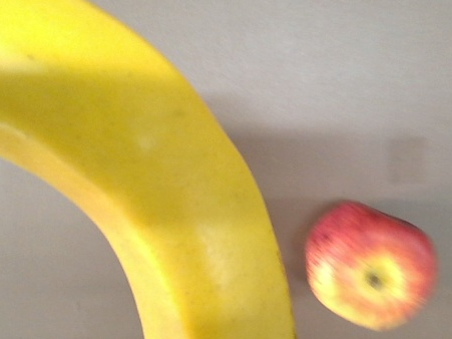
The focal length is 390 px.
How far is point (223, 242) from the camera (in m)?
0.08
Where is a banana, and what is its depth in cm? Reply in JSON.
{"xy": [41, 78], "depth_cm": 6.8}
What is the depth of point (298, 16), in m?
0.23
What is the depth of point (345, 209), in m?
0.23
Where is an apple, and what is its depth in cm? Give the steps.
Location: (371, 261)
Edges: (307, 235), (429, 296)
Size in the image = √((429 − 307)² + (296 − 235)²) = 136 px
Physical size ≈ 7.5 cm
Depth = focal length × physical size ÷ size in the image = 390 × 7.5 ÷ 136 = 21.5 cm
